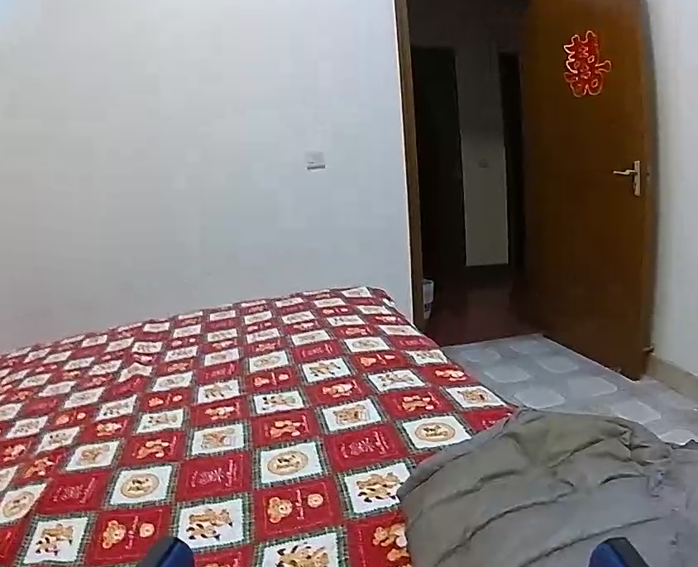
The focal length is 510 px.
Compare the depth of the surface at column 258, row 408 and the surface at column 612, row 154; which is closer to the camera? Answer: the surface at column 258, row 408
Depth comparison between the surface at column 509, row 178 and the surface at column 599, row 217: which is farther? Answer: the surface at column 509, row 178
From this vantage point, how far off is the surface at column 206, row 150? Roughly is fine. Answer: about 7 feet
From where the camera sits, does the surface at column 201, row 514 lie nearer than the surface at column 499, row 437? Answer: no
